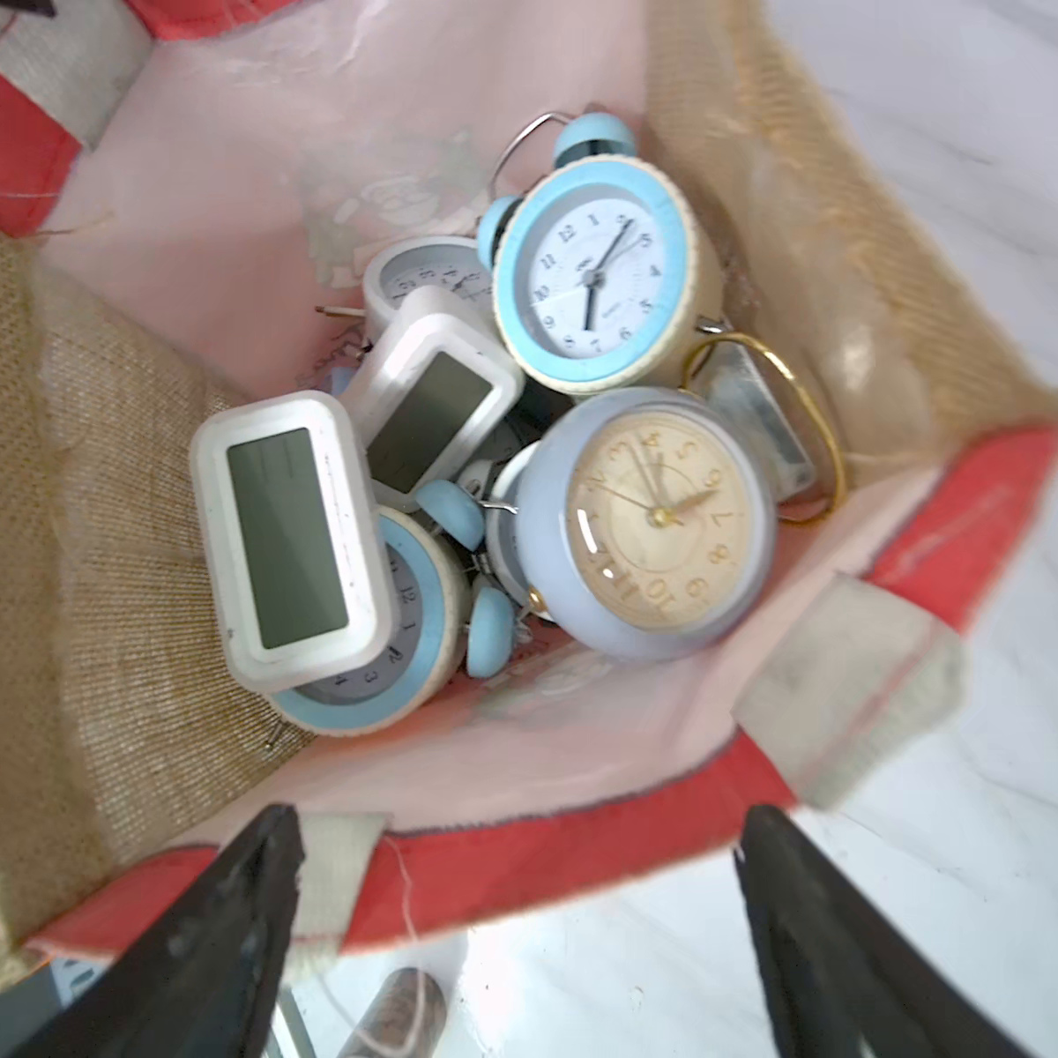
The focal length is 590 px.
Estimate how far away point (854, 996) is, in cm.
7.1
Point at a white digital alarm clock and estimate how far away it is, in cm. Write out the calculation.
Position in the image: (303, 592)
Edge pixels: (261, 402), (320, 676)
Size in pixels = √((320 − 261)² + (676 − 402)²) = 280 px
Real size ≈ 8.7 cm
Depth = focal length × real size / size in pixels = 590 × 8.7 / 280 = 18.3 cm
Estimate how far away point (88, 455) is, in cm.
18.6
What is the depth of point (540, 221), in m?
0.22
